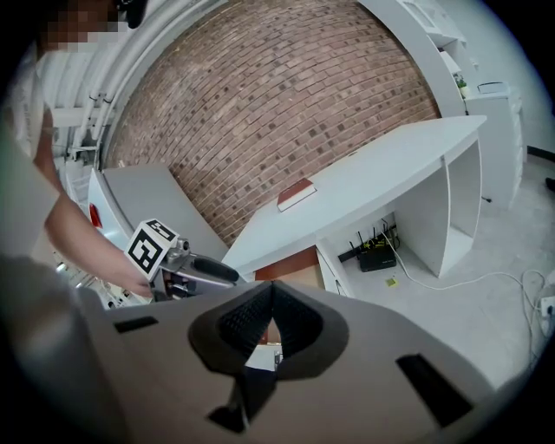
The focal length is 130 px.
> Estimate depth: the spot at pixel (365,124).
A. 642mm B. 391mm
A
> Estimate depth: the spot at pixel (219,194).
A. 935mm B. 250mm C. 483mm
A
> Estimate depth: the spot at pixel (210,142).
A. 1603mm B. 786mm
B
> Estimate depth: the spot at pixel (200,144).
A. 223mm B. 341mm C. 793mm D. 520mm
C
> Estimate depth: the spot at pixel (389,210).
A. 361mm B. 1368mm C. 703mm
C
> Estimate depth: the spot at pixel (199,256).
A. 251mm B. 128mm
A
